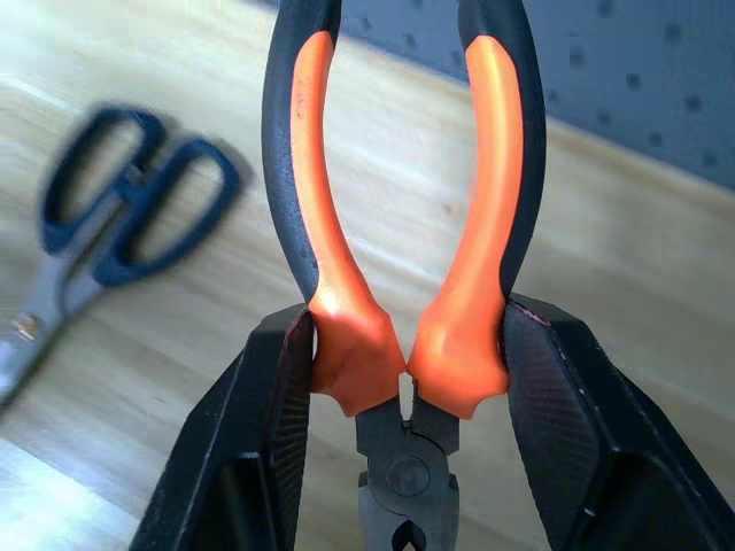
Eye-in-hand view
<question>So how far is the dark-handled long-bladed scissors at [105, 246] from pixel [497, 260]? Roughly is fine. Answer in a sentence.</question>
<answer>A straight line from the dark-handled long-bladed scissors at [105, 246] to pixel [497, 260] would be 171 mm long.</answer>
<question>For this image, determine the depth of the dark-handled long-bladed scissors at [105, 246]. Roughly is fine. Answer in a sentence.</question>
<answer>The dark-handled long-bladed scissors at [105, 246] lies at roughly 191 mm from the camera.</answer>
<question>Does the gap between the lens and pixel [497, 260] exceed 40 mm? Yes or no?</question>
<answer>Yes</answer>
